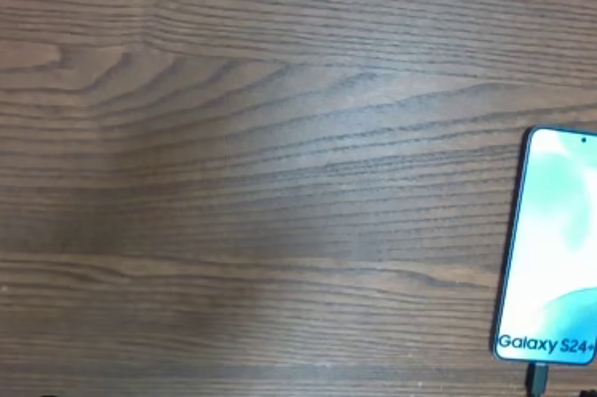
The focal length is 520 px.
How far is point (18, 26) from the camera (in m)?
0.29
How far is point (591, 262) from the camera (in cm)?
34.8
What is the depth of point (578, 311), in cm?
35.2
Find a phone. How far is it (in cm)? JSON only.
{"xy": [578, 163], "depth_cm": 33.6}
